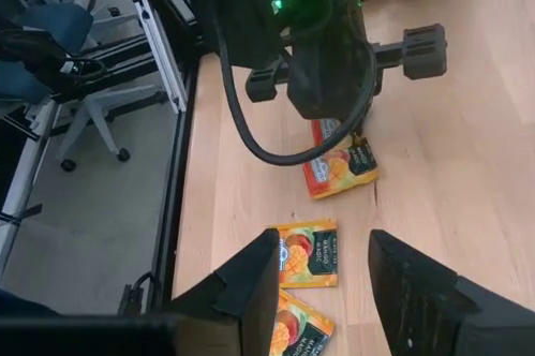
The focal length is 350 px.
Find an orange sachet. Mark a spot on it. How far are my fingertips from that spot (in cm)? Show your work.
Where the fingertips would meet: pixel (329, 250), depth ≈ 10.9 cm
Orange sachet: pixel (309, 255), depth ≈ 33.8 cm
Ahead = object depth - fingertip depth = 33.8 - 10.9 = 22.9 cm
Right of the fingertips ≈ 0.3 cm
Down from the fingertips ≈ 4.5 cm
Straight-line distance = sqrt(ahead^2 + right^2 + down^2) = sqrt(22.9^2 + 0.3^2 + 4.5^2) = 23.3 cm
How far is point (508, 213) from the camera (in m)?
0.298
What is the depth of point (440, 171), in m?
0.335
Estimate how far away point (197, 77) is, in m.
0.528
